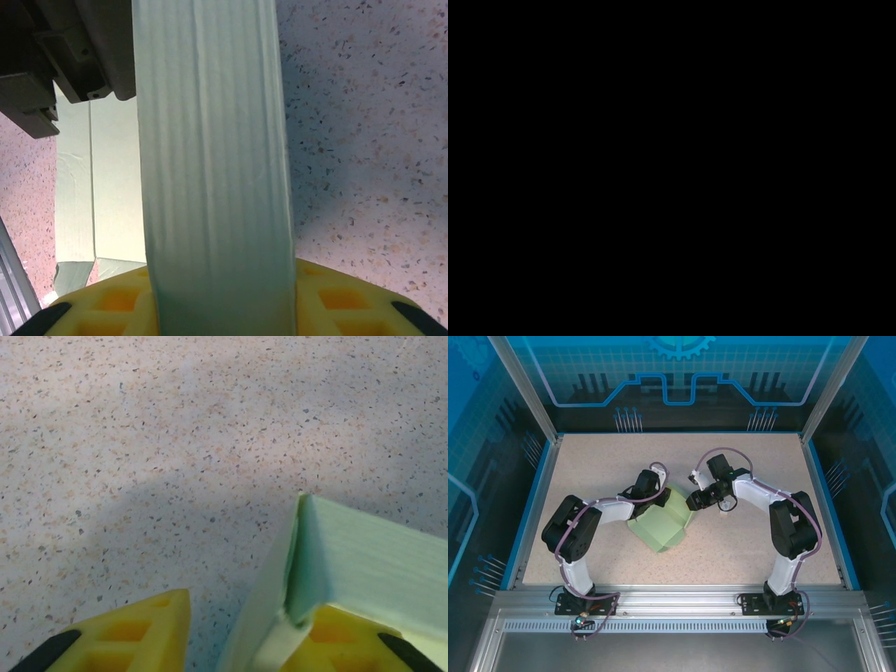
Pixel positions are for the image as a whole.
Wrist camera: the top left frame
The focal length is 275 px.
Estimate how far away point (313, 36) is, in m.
0.158
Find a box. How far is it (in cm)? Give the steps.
Position in the image: (210, 154)
Opposite edges: (141, 172), (287, 163)
Size in the image = √((287 - 141)² + (172 - 163)²) = 146 px
Real size ≈ 3.6 cm
Depth = focal length · real size / size in the image = 275 · 3.6 / 146 = 6.8 cm
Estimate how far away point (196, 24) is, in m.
0.069
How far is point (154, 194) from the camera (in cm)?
6.7
